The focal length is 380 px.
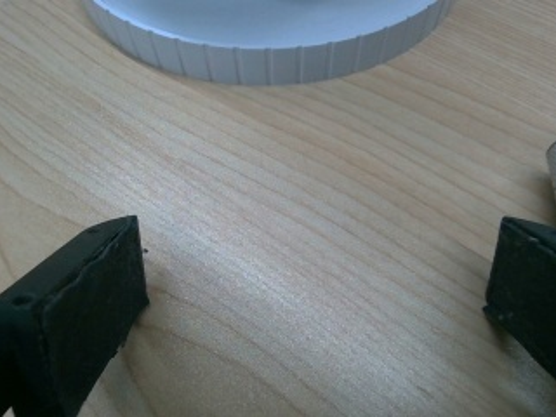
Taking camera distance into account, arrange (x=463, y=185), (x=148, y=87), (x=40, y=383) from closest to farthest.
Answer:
(x=40, y=383) < (x=463, y=185) < (x=148, y=87)

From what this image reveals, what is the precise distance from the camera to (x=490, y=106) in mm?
125

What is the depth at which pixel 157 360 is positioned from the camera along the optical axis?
0.090m

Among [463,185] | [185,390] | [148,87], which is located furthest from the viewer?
[148,87]

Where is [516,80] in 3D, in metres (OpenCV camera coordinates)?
(0.084, -0.045, 0.131)

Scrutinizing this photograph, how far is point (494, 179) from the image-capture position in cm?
11.2

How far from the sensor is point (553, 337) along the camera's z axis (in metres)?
0.067

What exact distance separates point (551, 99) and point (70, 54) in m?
0.172

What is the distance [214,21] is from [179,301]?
3.60 inches

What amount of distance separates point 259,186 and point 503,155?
0.076 m

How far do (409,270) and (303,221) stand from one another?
3.1 cm

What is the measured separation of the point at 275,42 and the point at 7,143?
92mm

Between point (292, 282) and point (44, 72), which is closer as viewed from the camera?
point (292, 282)

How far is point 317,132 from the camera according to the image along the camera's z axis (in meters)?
0.121

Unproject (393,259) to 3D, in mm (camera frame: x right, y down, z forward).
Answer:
(31, 14, 101)

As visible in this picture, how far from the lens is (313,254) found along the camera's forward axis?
0.102m

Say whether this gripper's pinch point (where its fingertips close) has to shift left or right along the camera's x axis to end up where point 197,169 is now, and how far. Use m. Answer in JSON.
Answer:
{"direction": "left", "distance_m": 0.035}

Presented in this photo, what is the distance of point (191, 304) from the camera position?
0.316ft

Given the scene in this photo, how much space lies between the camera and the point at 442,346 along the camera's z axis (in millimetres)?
90

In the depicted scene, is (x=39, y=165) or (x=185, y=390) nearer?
(x=185, y=390)

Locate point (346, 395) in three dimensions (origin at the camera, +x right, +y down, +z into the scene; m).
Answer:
(0.016, 0.043, 0.086)

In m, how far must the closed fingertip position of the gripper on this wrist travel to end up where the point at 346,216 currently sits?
0.011

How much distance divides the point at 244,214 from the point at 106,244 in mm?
43

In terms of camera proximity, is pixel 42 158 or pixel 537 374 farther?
pixel 42 158

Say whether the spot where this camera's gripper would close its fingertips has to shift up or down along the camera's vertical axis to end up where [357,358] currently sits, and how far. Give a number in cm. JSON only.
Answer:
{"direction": "down", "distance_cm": 2.9}

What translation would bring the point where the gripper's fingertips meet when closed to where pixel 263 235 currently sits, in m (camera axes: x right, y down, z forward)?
(-0.014, 0.001, -0.007)

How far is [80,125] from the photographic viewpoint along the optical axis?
124 mm
